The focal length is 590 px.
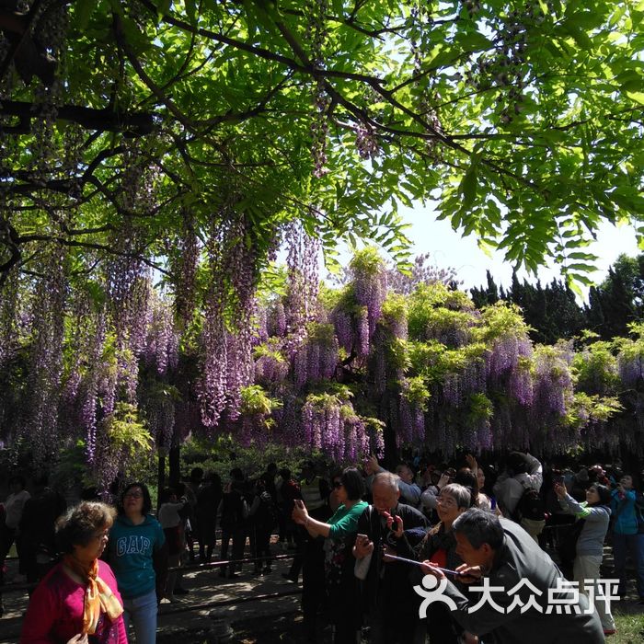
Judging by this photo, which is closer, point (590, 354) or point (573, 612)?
point (573, 612)

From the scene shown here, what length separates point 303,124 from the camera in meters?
4.90

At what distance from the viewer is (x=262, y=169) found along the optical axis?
5.45 metres

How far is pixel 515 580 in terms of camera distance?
2648 mm

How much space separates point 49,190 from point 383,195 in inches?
115

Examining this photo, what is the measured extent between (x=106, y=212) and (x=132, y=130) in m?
2.39

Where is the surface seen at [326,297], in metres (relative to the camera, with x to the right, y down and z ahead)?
(0.08, -0.47, 11.45)

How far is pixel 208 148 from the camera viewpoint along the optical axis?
550 cm

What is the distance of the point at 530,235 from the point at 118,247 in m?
3.63

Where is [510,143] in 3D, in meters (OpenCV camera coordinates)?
(1.48, -1.41, 4.64)

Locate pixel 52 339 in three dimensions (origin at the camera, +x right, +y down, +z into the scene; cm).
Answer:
(-316, 21, 691)

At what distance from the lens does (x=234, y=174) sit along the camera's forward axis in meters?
4.95

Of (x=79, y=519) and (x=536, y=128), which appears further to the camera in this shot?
(x=536, y=128)

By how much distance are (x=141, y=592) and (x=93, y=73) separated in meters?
3.80

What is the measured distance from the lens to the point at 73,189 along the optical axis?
13.8 feet

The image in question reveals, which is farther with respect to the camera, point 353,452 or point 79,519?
point 353,452

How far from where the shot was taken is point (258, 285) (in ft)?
24.7

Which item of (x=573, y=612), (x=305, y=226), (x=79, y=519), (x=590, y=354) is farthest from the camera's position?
(x=590, y=354)

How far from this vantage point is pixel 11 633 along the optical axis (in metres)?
6.79

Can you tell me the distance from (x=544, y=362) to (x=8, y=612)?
11937 millimetres

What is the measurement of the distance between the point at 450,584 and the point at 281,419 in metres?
7.04

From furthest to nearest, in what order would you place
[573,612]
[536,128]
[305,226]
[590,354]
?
[590,354], [305,226], [536,128], [573,612]

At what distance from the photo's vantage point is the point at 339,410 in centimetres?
997
